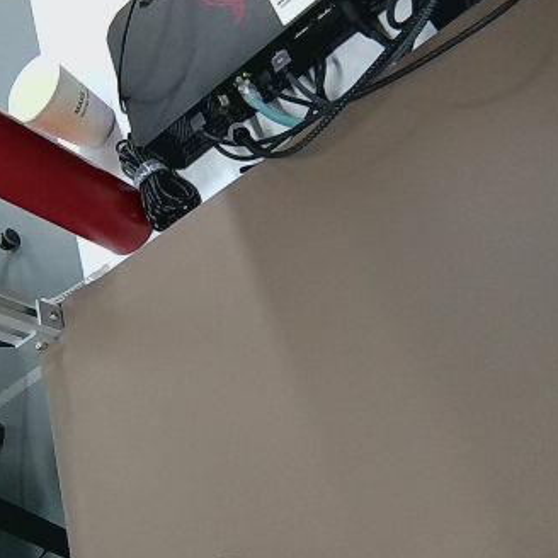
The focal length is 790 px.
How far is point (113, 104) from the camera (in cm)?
83.6
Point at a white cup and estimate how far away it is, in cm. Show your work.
Position in the image: (51, 101)
Edges: (16, 80), (113, 129)
Size in the image = √((113 − 16)² + (129 − 80)²) = 109 px
True size ≈ 10.9 cm
Depth = focal length × true size / size in the image = 790 × 10.9 / 109 = 79.0 cm
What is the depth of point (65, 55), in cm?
91.8
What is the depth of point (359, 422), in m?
0.472
